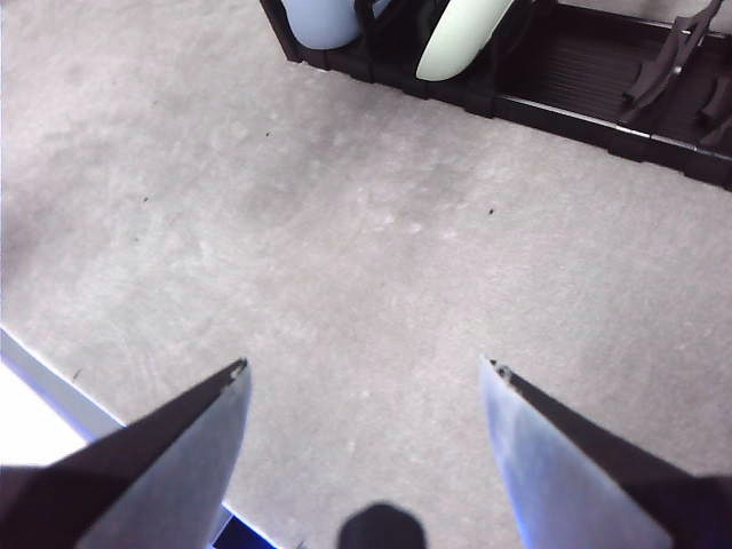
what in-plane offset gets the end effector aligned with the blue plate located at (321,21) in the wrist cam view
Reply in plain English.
The in-plane displacement between the gripper axis and the blue plate located at (321,21) amounts to 4.0 cm to the left and 10.9 cm up.
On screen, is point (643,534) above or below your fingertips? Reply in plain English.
In the 2D image, point (643,534) is below the fingertips.
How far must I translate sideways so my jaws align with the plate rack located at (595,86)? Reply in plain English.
Centering the tool tip on the plate rack located at (595,86) calls for a sideways translation of 16.7 cm to the right.
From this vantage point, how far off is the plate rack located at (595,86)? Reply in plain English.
The z-distance from the camera to the plate rack located at (595,86) is 39.1 cm.
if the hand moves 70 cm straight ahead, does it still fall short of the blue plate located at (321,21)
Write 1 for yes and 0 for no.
0
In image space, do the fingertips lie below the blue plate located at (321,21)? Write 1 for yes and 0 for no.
1.
